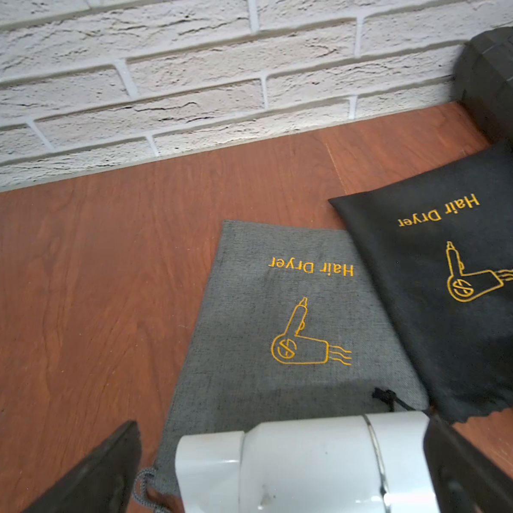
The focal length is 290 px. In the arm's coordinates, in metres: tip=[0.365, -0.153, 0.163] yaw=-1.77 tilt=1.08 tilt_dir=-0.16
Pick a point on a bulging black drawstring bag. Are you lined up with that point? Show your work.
Bulging black drawstring bag: at (503, 308)
Where the gripper would land if lowered vertically: (299, 450)
Error right in the picture ≈ 0.191 m
Error up in the picture ≈ 0.108 m
Picture right, in the arm's axes = (cos(yaw), sin(yaw)) = (cos(-1.77), sin(-1.77)) = (-0.198, -0.980)
Picture up, in the arm's axes = (-sin(yaw), cos(yaw)) = (0.980, -0.198)
Move = error right × picture right + error up × picture up = 0.191 × (-0.198, -0.980) + 0.108 × (0.980, -0.198) = (0.068, -0.209) m
Target = tip + move = (0.365, -0.153) + (0.068, -0.209) = (0.433, -0.362) m
Distance to move = √(0.068² + (-0.209)²) = 0.220 m
Lined up (within 0.02 m)? 0.220 ≥ 0.02, so no
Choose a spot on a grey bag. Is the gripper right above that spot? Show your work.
Grey bag: at (296, 348)
Where the gripper would land if lowered vertically: (299, 450)
Error right in the picture ≈ -0.004 m
Error up in the picture ≈ 0.079 m
Picture right, in the arm's axes = (cos(yaw), sin(yaw)) = (cos(-1.77), sin(-1.77)) = (-0.198, -0.980)
Picture up, in the arm's axes = (-sin(yaw), cos(yaw)) = (0.980, -0.198)
Move = error right × picture right + error up × picture up = -0.004 × (-0.198, -0.980) + 0.079 × (0.980, -0.198) = (0.078, -0.012) m
Target = tip + move = (0.365, -0.153) + (0.078, -0.012) = (0.443, -0.165) m
Distance to move = √(0.078² + (-0.012)²) = 0.079 m
Lined up (within 0.02 m)? 0.079 ≥ 0.02, so no
